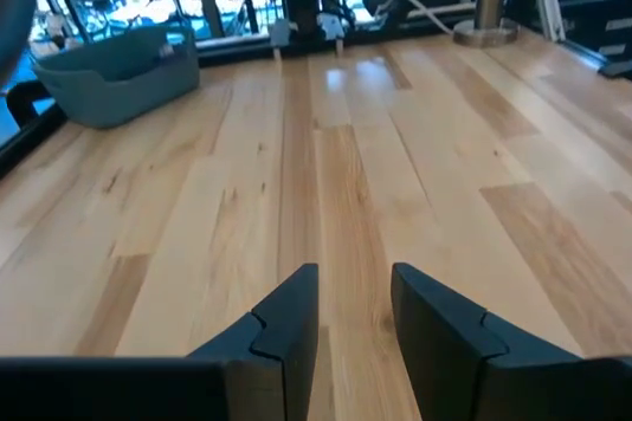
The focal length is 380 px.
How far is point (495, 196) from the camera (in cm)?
30.8
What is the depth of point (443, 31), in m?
0.667
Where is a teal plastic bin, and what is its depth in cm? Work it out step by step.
Position in the image: (104, 90)
Edges: (55, 99), (196, 55)
Apparent span = sqrt((196 - 55)^2 + (99 - 55)^2) = 148 px
True span ≈ 19.7 cm
Distance from the camera = focal length * true span / apparent span = 380 * 19.7 / 148 = 50.6 cm
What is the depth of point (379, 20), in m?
0.679
